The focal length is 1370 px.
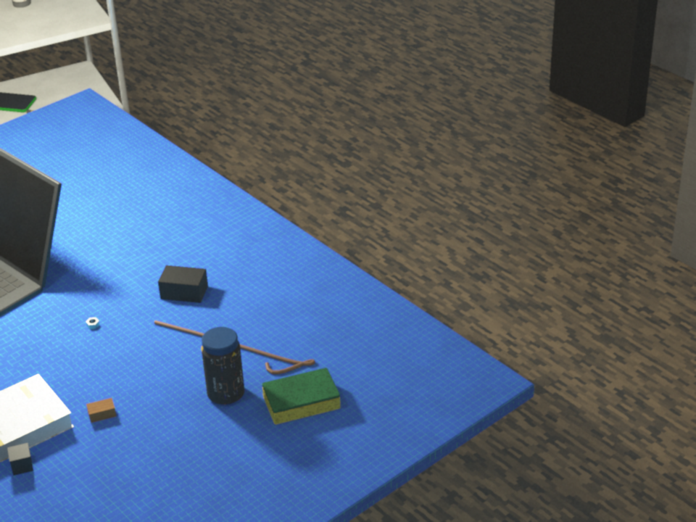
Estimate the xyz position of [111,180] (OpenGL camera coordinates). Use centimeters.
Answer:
(-47.6, 16.3, -275.1)

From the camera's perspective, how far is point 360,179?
151.80 inches

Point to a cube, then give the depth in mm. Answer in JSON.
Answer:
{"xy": [20, 459], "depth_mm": 2084}

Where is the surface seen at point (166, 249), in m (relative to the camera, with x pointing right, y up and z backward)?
(-0.339, 0.021, -2.555)

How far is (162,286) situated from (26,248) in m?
0.267

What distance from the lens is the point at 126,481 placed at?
2.082m

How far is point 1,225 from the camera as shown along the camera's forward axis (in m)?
2.510

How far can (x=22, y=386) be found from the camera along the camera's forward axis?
221.4 centimetres

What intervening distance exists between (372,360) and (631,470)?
35.33 inches

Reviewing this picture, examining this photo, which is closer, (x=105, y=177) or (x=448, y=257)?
(x=105, y=177)

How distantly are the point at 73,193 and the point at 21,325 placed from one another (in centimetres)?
41.2

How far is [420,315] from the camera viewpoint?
7.796 feet

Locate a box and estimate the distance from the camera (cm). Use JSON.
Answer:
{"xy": [183, 283], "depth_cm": 240.4}

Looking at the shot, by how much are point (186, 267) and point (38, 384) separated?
36.2 cm

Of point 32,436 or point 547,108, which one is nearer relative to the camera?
point 32,436

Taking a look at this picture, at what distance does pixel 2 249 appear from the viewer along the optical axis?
2.516 meters

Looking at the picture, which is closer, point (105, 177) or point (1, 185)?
point (1, 185)

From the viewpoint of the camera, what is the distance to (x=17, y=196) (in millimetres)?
2469

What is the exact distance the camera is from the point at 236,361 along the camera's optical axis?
7.103 ft
